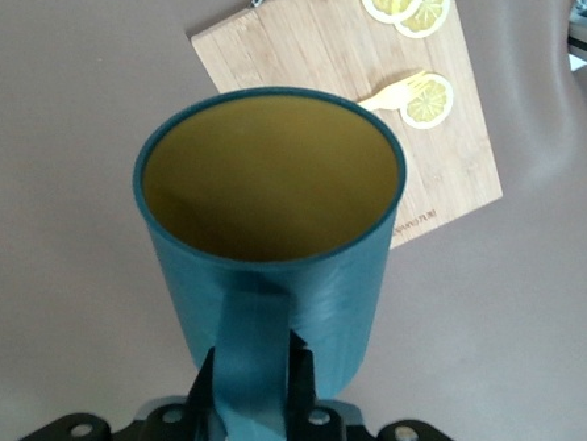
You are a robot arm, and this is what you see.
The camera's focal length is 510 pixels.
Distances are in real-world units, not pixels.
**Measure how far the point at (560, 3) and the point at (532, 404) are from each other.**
approximately 0.701 m

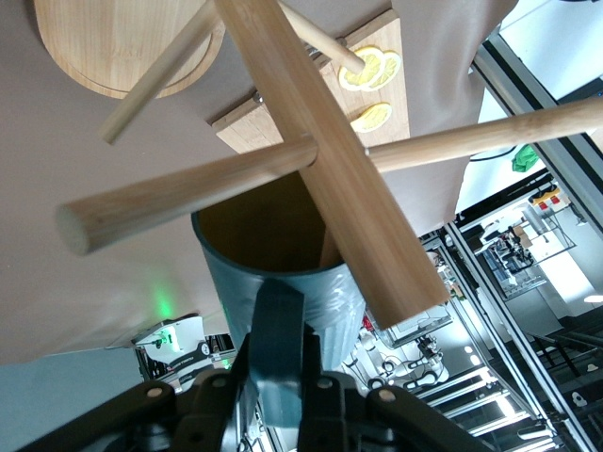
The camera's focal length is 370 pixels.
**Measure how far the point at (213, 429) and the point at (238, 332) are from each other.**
approximately 0.075 m

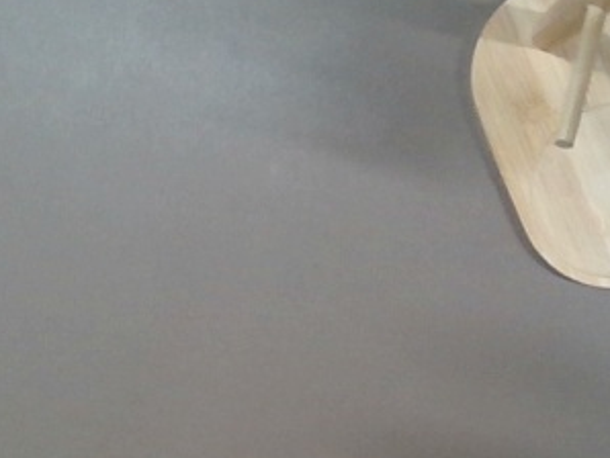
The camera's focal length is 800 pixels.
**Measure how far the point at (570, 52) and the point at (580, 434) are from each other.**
approximately 0.273 m

